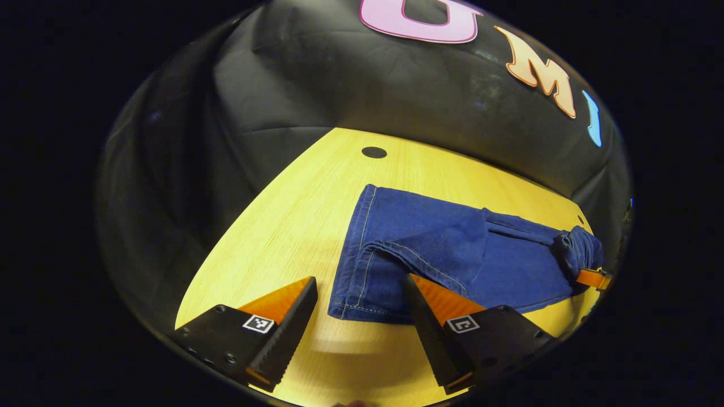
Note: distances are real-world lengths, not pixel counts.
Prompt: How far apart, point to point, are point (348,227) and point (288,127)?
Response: The vector from point (348,227) to point (288,127) has a length of 400 millimeters.

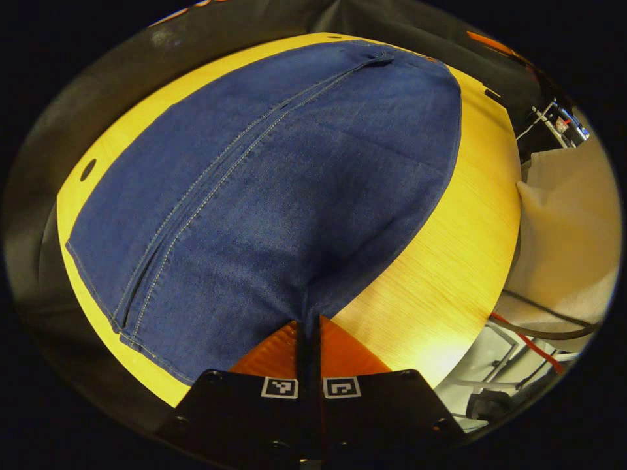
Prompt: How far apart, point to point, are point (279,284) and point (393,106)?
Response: The vector from point (279,284) to point (393,106) has a length of 260 millimeters.

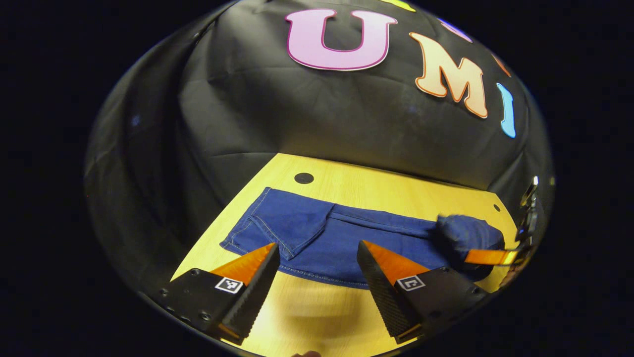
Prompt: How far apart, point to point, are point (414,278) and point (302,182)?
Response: The vector from point (414,278) to point (302,182) has a length of 348 millimeters.

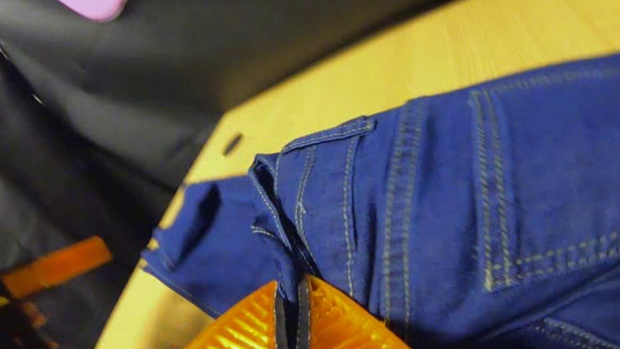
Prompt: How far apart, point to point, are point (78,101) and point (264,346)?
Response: The vector from point (78,101) to point (264,346) has a length of 681 millimeters.

